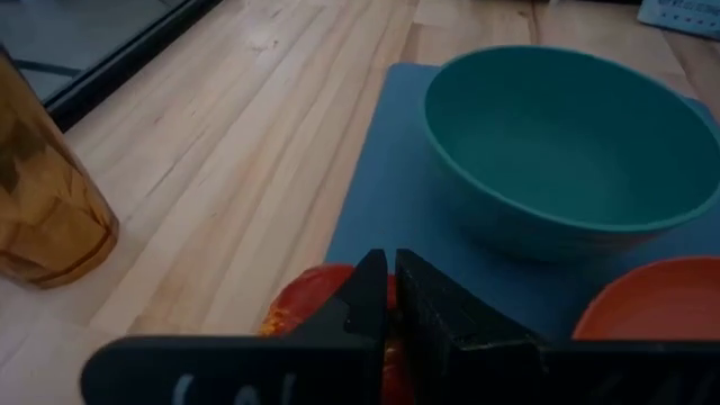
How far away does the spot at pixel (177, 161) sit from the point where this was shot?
The camera is 27.9 centimetres from the spot at pixel (177, 161).

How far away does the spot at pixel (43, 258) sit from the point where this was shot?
The camera is 19.2 centimetres from the spot at pixel (43, 258).

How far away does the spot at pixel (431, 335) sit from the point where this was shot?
The camera is 7.1 centimetres from the spot at pixel (431, 335).

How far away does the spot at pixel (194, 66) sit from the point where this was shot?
The camera is 36.7 centimetres from the spot at pixel (194, 66).

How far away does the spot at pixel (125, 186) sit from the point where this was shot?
The camera is 26.2 centimetres from the spot at pixel (125, 186).

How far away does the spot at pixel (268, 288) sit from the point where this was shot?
The camera is 21.0 centimetres from the spot at pixel (268, 288).

